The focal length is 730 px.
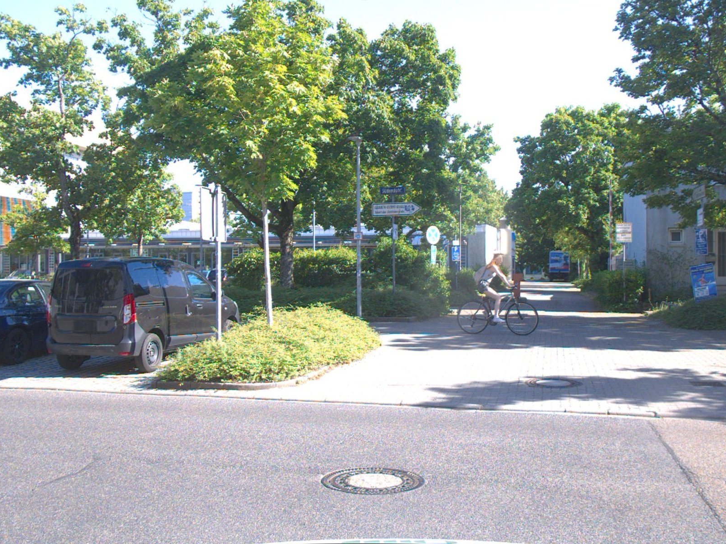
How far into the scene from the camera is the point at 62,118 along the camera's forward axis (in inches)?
911

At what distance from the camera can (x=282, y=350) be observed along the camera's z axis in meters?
11.1

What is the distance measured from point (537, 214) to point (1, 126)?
33.8 meters

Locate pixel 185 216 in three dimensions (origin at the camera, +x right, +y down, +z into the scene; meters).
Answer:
(-10.54, -3.14, 43.58)

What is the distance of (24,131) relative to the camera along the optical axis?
76.8ft

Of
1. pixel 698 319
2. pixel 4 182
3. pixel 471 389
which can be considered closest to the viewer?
pixel 471 389

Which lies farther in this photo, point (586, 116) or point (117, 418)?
point (586, 116)

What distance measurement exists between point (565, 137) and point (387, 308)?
3356 centimetres

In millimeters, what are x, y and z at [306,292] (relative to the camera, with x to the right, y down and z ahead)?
(-1532, 528, 20073)

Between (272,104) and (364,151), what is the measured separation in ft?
30.4

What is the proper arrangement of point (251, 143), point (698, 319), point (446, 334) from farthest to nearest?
1. point (698, 319)
2. point (446, 334)
3. point (251, 143)

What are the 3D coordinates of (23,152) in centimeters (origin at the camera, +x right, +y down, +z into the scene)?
(-1057, -355, 2277)

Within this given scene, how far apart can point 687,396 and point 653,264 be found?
75.2 feet

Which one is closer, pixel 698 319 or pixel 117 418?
pixel 117 418

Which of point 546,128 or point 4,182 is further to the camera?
point 546,128

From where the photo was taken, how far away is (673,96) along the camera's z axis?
18735mm

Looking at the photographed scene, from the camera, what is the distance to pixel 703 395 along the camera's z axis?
30.7 ft

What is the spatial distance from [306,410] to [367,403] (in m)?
0.98

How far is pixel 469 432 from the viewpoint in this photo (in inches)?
288

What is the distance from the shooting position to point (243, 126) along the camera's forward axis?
11.9 m

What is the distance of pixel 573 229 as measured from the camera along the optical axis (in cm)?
5598

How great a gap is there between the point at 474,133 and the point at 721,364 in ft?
91.2

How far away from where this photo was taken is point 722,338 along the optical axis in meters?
14.9
